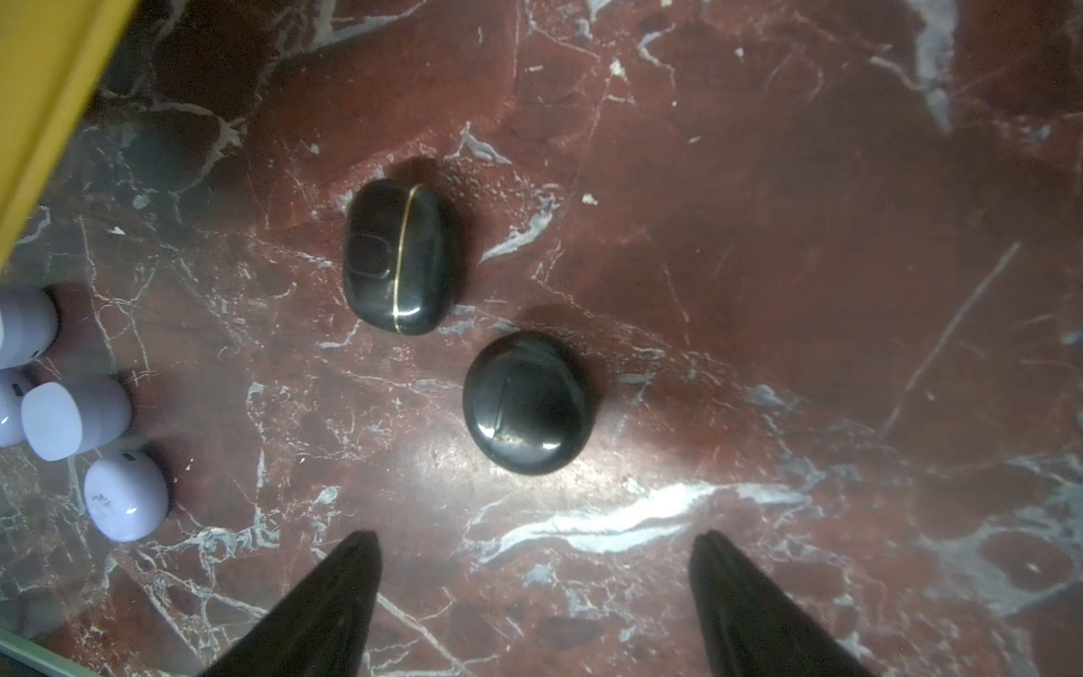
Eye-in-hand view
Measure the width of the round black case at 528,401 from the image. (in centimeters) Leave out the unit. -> 4.7
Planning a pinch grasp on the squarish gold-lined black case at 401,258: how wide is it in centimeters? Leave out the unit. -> 4.2
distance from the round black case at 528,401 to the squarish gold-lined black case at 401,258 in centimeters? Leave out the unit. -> 6.5
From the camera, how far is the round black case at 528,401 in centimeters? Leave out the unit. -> 13.1
